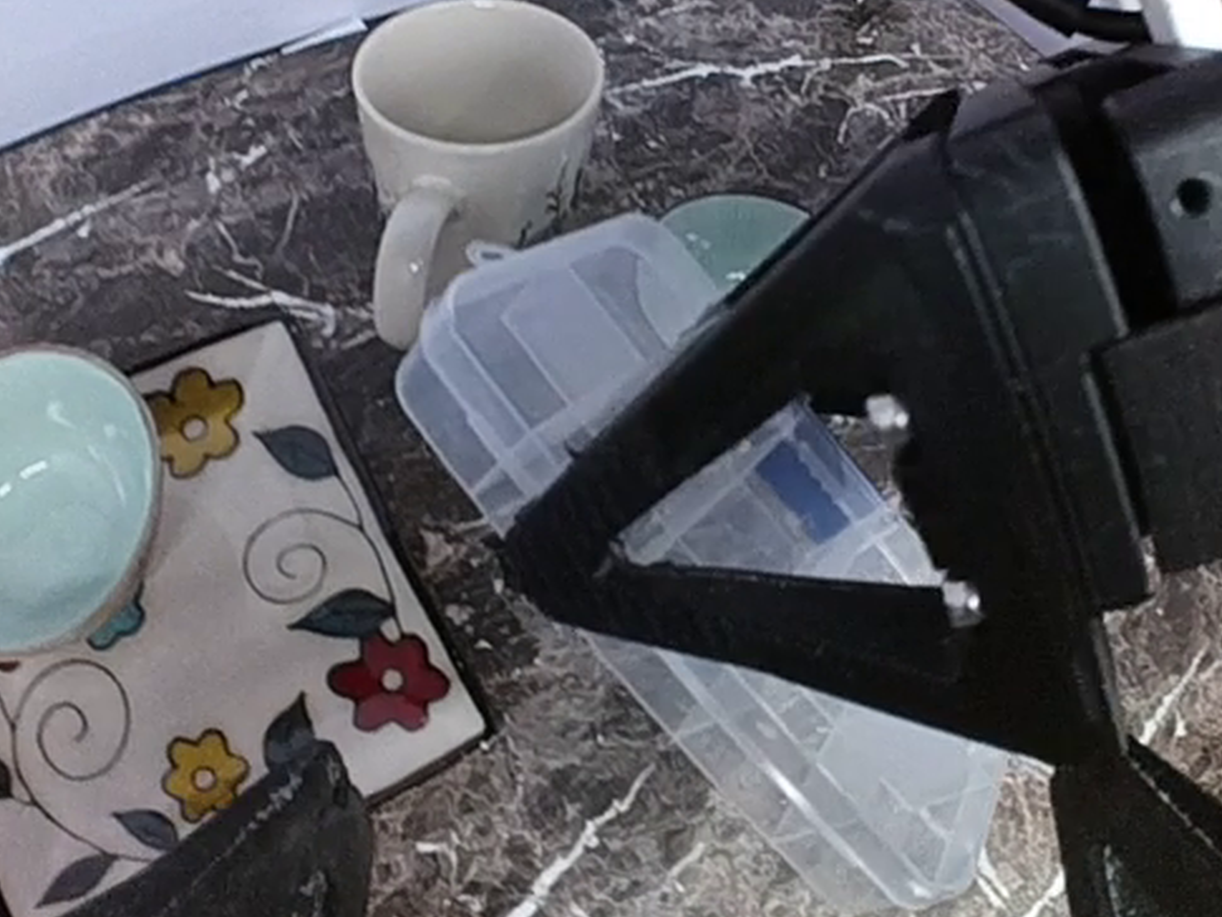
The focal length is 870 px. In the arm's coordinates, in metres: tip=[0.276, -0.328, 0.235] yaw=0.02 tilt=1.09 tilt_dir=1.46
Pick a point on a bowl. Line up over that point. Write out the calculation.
Bowl: at (36, 457)
Going straight down, the gripper lands at: (568, 866)
Error right in the image ≈ -0.222 m
Error up in the image ≈ 0.112 m
Image right, in the arm's axes = (cos(yaw), sin(yaw)) = (cos(0.02), sin(0.02)) = (1.000, 0.020)
Image up, in the arm's axes = (-sin(yaw), cos(yaw)) = (-0.020, 1.000)
Move = error right × image right + error up × image up = -0.222 × (1.000, 0.020) + 0.112 × (-0.020, 1.000) = (-0.224, 0.108) m
Goal = tip + move = (0.276, -0.328) + (-0.224, 0.108) = (0.052, -0.220) m
Length of the move = √((-0.224)² + 0.108²) = 0.249 m
Already lined up (within 0.02 m)? 0.249 ≥ 0.02, so no
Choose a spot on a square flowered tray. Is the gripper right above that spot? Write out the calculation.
Square flowered tray: at (275, 631)
Going straight down, the gripper lands at: (568, 866)
Error right in the image ≈ -0.116 m
Error up in the image ≈ 0.074 m
Image right, in the arm's axes = (cos(yaw), sin(yaw)) = (cos(0.02), sin(0.02)) = (1.000, 0.020)
Image up, in the arm's axes = (-sin(yaw), cos(yaw)) = (-0.020, 1.000)
Move = error right × image right + error up × image up = -0.116 × (1.000, 0.020) + 0.074 × (-0.020, 1.000) = (-0.117, 0.072) m
Goal = tip + move = (0.276, -0.328) + (-0.117, 0.072) = (0.159, -0.256) m
Length of the move = √((-0.117)² + 0.072²) = 0.137 m
Lined up (within 0.02 m)? 0.137 ≥ 0.02, so no
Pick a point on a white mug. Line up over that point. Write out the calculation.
White mug: at (477, 91)
Going straight down, the gripper lands at: (568, 866)
Error right in the image ≈ -0.067 m
Error up in the image ≈ 0.274 m
Image right, in the arm's axes = (cos(yaw), sin(yaw)) = (cos(0.02), sin(0.02)) = (1.000, 0.020)
Image up, in the arm's axes = (-sin(yaw), cos(yaw)) = (-0.020, 1.000)
Move = error right × image right + error up × image up = -0.067 × (1.000, 0.020) + 0.274 × (-0.020, 1.000) = (-0.072, 0.273) m
Goal = tip + move = (0.276, -0.328) + (-0.072, 0.273) = (0.204, -0.055) m
Length of the move = √((-0.072)² + 0.273²) = 0.282 m
Already lined up (within 0.02 m)? 0.282 ≥ 0.02, so no
